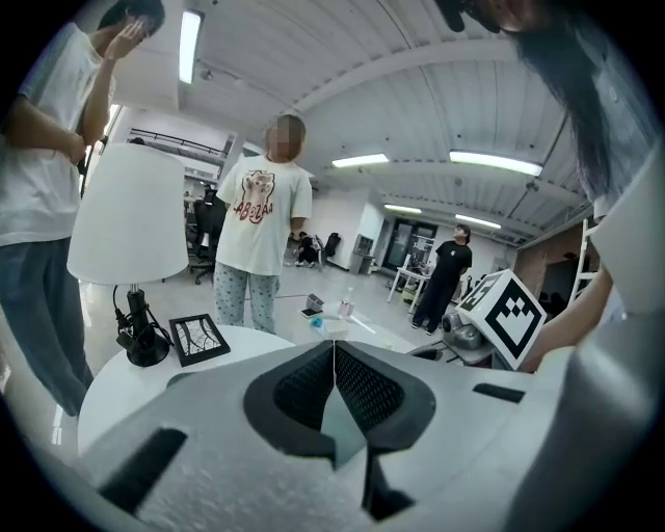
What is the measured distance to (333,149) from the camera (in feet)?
9.828

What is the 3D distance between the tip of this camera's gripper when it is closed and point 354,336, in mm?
910

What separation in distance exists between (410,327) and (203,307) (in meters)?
2.763

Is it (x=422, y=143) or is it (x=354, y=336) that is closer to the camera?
(x=354, y=336)

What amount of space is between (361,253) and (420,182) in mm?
2694

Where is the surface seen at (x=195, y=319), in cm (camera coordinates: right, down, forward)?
(-36.1, 14.3, 32.3)

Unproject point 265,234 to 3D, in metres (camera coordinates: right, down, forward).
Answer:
(-0.306, -0.140, 0.670)

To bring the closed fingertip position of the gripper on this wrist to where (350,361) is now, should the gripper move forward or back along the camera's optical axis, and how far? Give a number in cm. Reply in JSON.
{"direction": "back", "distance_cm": 2.4}

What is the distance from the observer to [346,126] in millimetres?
2142

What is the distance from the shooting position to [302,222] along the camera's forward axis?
0.751 m

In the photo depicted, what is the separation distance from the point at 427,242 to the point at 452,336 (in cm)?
618.2

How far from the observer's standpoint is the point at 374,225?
5223mm

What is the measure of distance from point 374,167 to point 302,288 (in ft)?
9.930

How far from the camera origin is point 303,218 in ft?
2.396

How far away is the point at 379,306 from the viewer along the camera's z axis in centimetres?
286.8

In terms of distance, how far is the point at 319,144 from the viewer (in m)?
2.929

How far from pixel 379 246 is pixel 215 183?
532.0cm

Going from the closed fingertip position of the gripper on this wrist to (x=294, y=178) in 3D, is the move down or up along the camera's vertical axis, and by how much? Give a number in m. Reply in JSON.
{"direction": "up", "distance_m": 0.456}

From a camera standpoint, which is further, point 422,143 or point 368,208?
point 368,208

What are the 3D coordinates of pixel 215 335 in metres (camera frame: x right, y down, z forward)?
(-0.283, 0.169, 0.308)

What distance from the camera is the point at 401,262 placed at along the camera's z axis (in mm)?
5684

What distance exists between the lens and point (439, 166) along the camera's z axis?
2.313 metres

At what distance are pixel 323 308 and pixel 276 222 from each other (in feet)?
2.337

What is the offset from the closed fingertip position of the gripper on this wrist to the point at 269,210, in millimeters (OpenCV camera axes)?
(-289, -296, 536)

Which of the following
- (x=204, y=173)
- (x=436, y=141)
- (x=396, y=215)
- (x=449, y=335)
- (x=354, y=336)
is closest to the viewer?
(x=449, y=335)

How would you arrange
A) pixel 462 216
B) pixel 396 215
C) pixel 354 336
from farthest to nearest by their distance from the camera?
pixel 396 215 > pixel 462 216 > pixel 354 336

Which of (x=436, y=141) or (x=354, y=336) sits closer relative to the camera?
(x=354, y=336)
